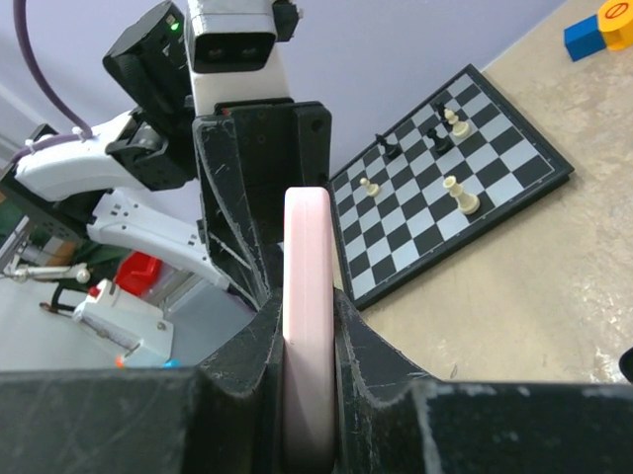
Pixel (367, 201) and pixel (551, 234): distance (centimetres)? 29.0 cm
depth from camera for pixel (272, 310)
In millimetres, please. 117 mm
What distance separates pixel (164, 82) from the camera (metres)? 0.289 m
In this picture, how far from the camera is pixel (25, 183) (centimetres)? 47.6 cm
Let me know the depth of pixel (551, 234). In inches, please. 17.8 in
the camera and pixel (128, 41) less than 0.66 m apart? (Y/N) Y
